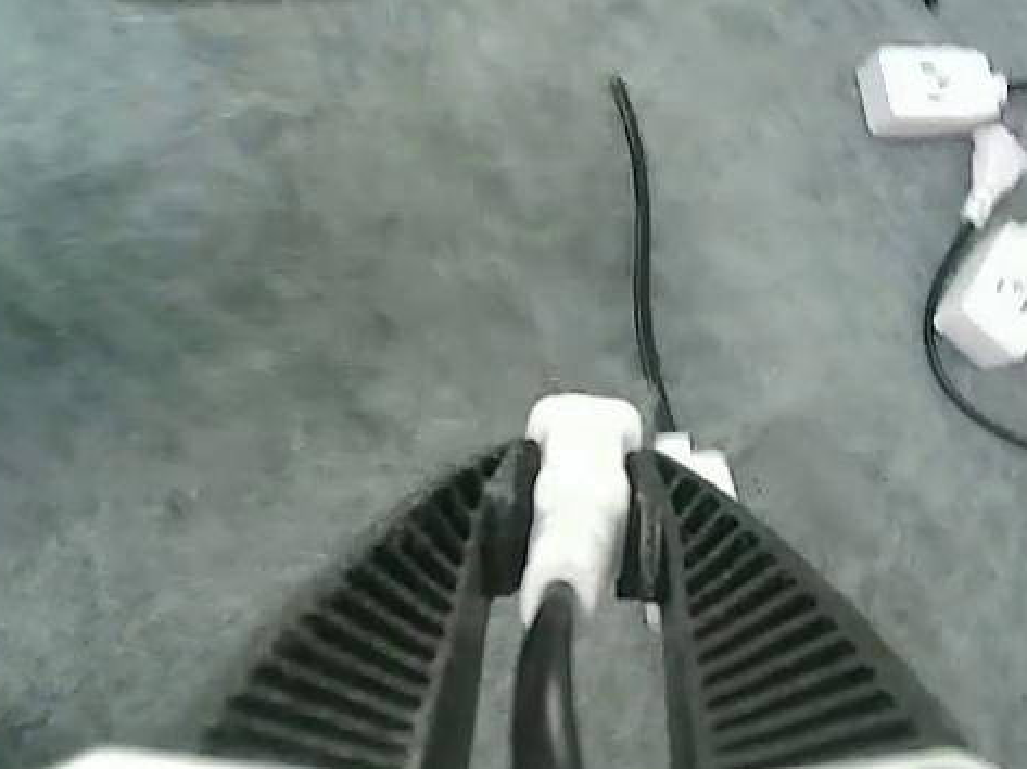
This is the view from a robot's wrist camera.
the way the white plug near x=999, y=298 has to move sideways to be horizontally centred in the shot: left.
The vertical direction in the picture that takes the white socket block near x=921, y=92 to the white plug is down.
